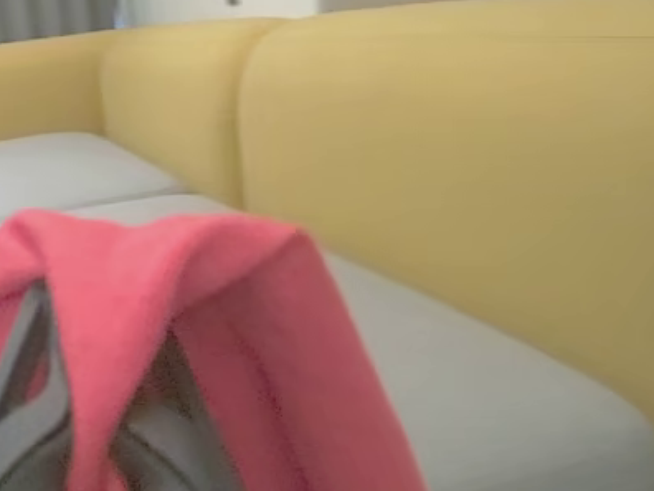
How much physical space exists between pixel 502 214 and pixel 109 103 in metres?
1.775

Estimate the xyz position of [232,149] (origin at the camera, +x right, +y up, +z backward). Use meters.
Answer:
(-0.193, 0.195, -1.686)

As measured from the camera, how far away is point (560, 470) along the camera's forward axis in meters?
0.720

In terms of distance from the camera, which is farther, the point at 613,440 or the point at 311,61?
the point at 311,61

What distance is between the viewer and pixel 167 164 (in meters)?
2.041

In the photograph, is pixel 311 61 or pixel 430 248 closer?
pixel 430 248

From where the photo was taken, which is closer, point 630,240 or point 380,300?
point 630,240

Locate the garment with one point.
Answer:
[248, 425]

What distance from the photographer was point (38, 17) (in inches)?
126.87

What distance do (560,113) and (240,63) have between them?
2.810 feet

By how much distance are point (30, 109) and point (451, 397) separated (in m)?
2.084

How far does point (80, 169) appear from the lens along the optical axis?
176.7 cm

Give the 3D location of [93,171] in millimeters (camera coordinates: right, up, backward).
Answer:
(-515, 162, -1764)

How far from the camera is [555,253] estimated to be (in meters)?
0.916

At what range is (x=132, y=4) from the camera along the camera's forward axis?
315.9 centimetres

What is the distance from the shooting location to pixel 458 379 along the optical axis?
31.54 inches

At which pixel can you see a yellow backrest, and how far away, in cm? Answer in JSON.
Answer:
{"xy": [648, 194], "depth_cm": 80.8}

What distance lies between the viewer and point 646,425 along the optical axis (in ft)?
2.601

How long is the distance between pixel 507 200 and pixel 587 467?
326 mm
